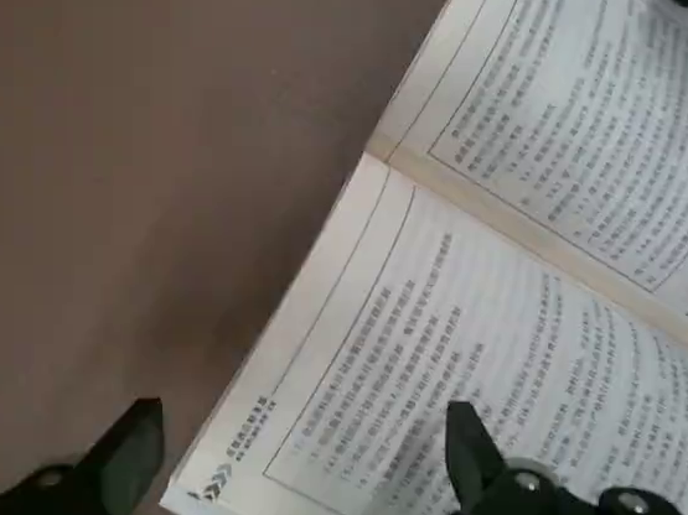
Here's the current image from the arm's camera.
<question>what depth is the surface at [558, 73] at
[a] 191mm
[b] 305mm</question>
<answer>a</answer>
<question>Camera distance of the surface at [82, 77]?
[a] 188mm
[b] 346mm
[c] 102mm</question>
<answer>a</answer>
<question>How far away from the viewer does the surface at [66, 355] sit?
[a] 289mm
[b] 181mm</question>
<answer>b</answer>
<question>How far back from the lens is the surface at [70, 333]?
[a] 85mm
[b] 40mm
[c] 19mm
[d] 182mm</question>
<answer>d</answer>
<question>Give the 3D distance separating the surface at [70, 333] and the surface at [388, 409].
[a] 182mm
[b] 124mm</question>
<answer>b</answer>
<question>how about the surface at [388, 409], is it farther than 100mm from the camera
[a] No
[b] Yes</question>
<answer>b</answer>
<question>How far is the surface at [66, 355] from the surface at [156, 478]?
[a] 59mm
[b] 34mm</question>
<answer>a</answer>
